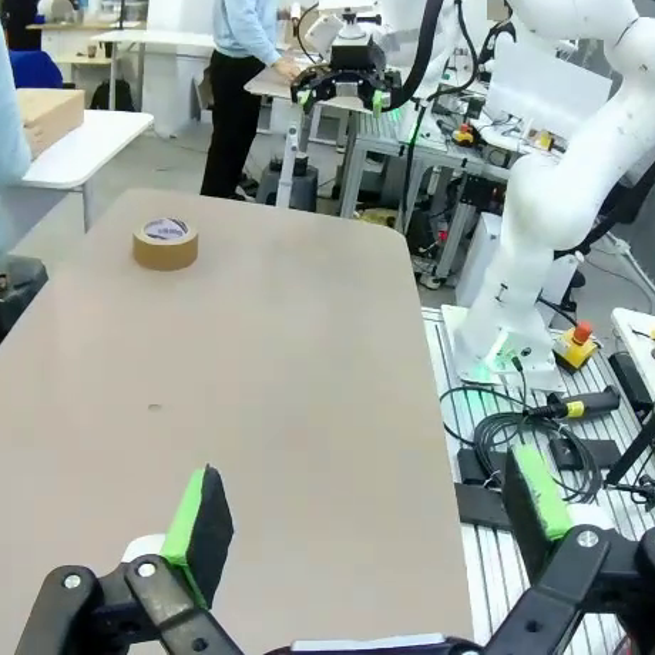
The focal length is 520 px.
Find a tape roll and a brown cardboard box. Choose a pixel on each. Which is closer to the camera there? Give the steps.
Tape roll: pixel (167, 241), depth ≈ 78.4 cm
Brown cardboard box: pixel (53, 110), depth ≈ 117.6 cm
Compare the depths: 78.4 < 117.6
Closer to the camera: tape roll
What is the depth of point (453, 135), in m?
2.421
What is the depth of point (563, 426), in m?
0.855
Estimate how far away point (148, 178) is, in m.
3.287
